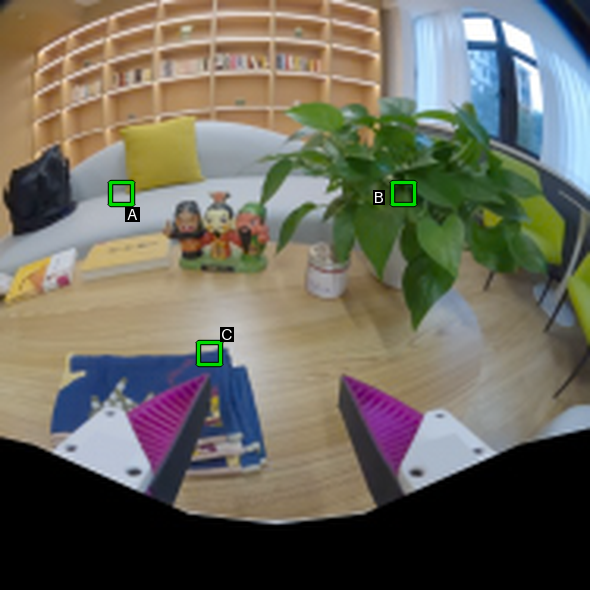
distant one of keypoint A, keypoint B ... keypoint A
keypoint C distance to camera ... 33.0 centimetres
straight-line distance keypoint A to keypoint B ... 138.3 centimetres
